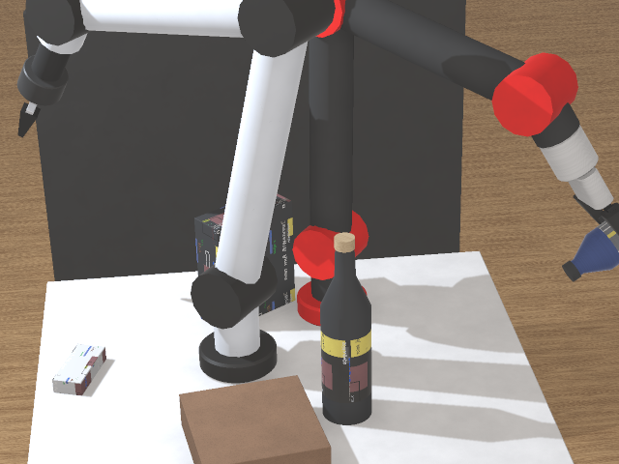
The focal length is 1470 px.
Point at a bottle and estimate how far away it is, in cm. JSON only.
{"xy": [595, 252], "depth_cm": 216.6}
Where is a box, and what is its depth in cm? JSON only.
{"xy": [79, 369], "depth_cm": 233.8}
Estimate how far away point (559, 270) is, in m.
3.989
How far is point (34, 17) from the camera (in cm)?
221.6
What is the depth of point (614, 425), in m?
3.338
